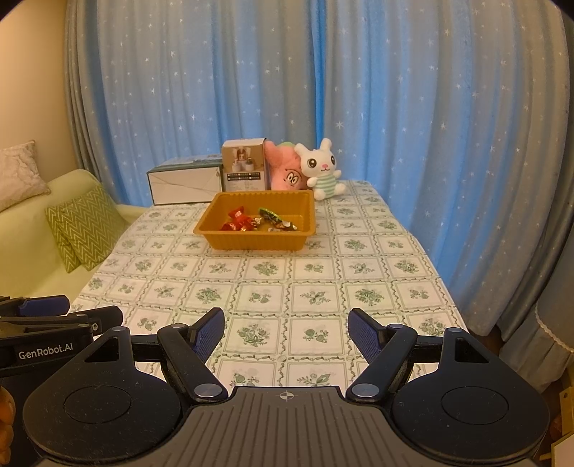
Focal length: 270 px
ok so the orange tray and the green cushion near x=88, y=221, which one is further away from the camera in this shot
the green cushion
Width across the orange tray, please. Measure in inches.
approx. 10.7 inches
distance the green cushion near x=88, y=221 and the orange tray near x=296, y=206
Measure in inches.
approx. 45.3 inches
